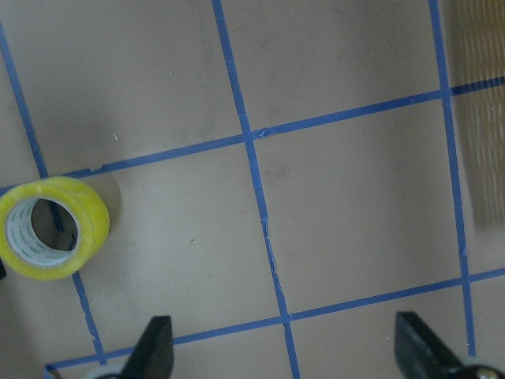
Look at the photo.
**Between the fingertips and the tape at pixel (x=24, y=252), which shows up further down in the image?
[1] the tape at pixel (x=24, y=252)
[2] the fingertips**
[2]

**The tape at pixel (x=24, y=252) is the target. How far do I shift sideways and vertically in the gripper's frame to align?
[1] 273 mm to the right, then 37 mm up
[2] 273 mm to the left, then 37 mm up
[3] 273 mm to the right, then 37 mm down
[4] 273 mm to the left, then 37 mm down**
[4]

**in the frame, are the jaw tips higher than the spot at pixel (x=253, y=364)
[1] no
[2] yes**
[2]

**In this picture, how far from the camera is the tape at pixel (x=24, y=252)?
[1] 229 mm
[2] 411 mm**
[2]

